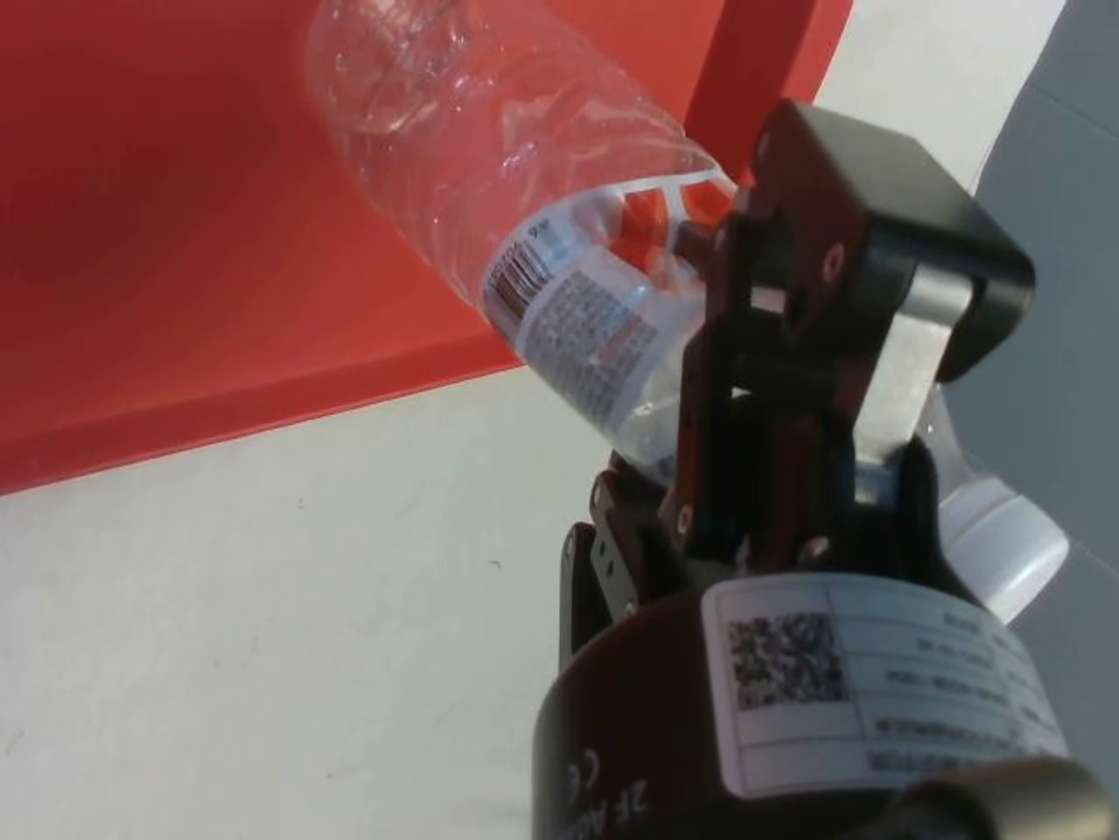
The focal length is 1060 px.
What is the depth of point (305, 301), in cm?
36.3
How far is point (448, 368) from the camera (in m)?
0.411
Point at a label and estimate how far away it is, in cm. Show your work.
Location: (588, 293)
Edge pixels: (536, 370), (678, 177)
Apparent size = sqrt((678 - 536)^2 + (370 - 177)^2) = 240 px
Physical size ≈ 5.0 cm
Depth = focal length * physical size / apparent size = 1060 * 5.0 / 240 = 22.1 cm
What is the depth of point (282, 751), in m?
0.560
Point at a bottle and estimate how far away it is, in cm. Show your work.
Location: (518, 158)
Edge pixels: (451, 286), (646, 95)
Apparent size = sqrt((646 - 451)^2 + (286 - 95)^2) = 273 px
Physical size ≈ 6.1 cm
Depth = focal length * physical size / apparent size = 1060 * 6.1 / 273 = 23.7 cm
